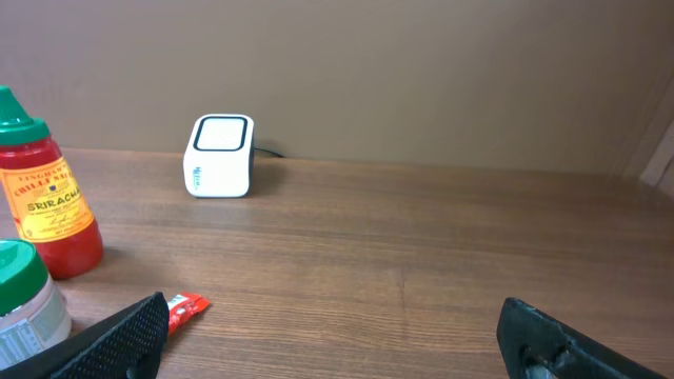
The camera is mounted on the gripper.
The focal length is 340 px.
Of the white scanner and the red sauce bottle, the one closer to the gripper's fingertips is the red sauce bottle.
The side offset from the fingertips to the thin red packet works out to 132 mm to the left.
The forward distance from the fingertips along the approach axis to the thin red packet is 163 mm.
